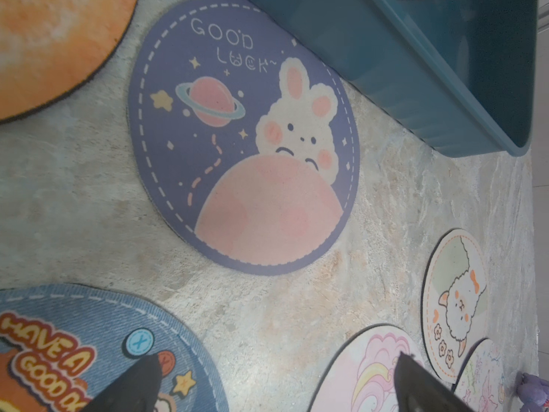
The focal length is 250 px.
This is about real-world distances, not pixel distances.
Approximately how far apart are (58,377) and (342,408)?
195mm

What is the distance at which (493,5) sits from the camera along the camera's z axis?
31.3cm

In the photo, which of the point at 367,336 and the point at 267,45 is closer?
the point at 267,45

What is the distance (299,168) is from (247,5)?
0.105 meters

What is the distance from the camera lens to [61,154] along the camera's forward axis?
0.118 metres

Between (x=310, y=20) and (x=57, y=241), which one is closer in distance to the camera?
(x=57, y=241)

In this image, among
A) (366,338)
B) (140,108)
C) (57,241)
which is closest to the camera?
(57,241)

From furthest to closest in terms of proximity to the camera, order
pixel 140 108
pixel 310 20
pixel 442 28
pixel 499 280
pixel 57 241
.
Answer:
1. pixel 499 280
2. pixel 442 28
3. pixel 310 20
4. pixel 140 108
5. pixel 57 241

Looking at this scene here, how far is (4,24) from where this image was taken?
0.107m

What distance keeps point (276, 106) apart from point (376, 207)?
12.6 centimetres

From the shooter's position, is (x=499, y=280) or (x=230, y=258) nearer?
(x=230, y=258)

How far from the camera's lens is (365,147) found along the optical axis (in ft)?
0.738

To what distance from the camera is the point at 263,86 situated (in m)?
0.173

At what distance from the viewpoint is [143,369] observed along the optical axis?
0.081m

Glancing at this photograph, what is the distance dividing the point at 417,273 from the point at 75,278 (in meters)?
0.286

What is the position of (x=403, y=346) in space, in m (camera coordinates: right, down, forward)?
(0.129, 0.132, 0.242)

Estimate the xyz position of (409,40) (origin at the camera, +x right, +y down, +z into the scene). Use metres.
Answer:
(0.083, -0.095, 0.154)

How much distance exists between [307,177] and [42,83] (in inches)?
5.93

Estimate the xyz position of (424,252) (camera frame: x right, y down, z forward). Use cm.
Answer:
(16.6, 4.8, 26.8)

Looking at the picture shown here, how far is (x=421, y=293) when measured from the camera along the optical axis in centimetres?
26.2

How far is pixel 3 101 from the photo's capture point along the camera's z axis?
108 millimetres

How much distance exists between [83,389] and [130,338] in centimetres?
2.6

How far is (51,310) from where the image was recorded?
112 millimetres
